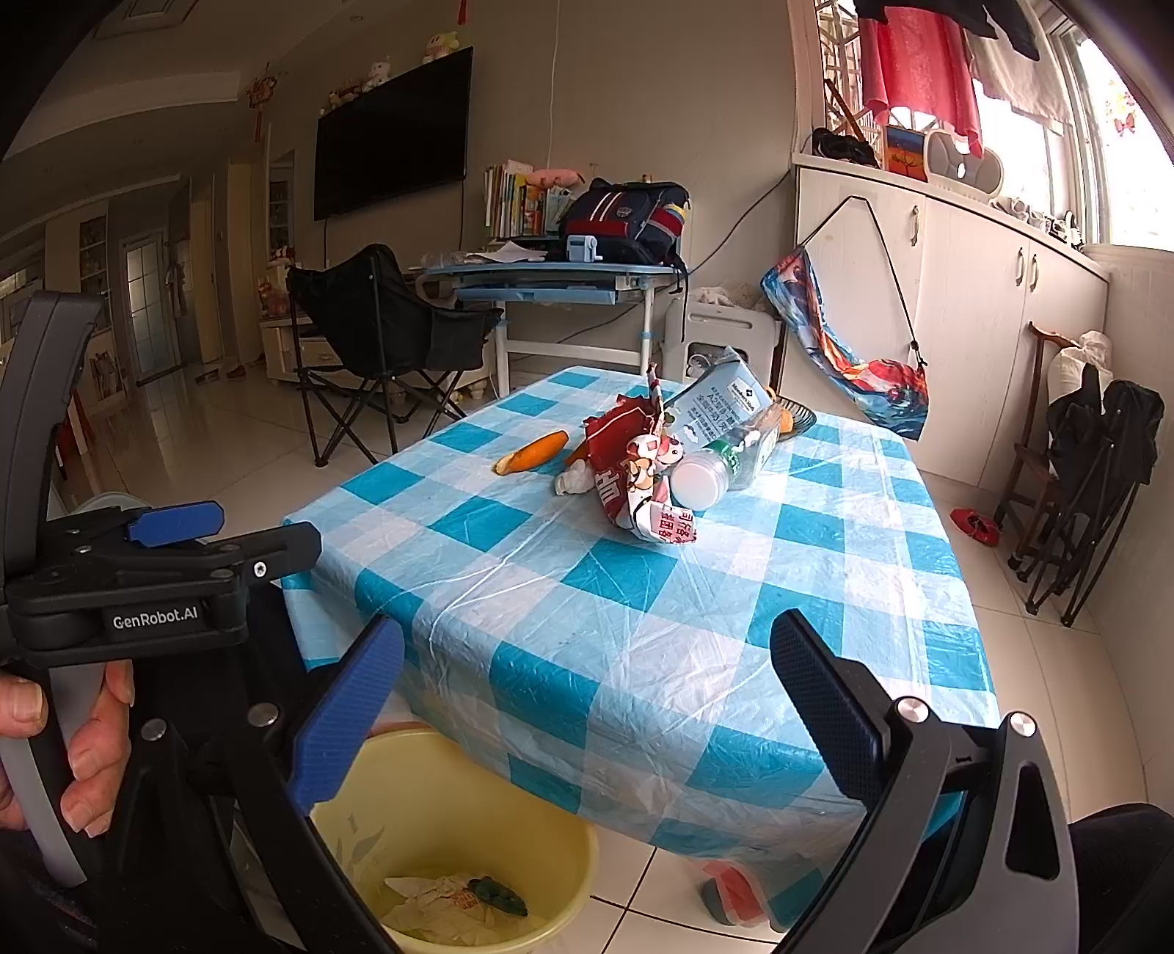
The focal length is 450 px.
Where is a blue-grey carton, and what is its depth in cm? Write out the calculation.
Position in the image: (723, 404)
Edge pixels: (693, 382), (735, 430)
Size in the image = sqrt((735 - 693)**2 + (430 - 382)**2) = 64 px
Physical size ~ 4.7 cm
Depth = focal length * physical size / size in the image = 450 * 4.7 / 64 = 33.0 cm
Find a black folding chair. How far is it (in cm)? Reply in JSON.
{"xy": [382, 323], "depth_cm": 98.7}
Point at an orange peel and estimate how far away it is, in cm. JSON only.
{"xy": [533, 452], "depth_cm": 38.7}
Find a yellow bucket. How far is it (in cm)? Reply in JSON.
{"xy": [456, 830], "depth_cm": 36.6}
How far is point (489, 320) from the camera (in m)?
1.273
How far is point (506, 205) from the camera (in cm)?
142.5
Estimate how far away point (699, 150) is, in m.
1.235
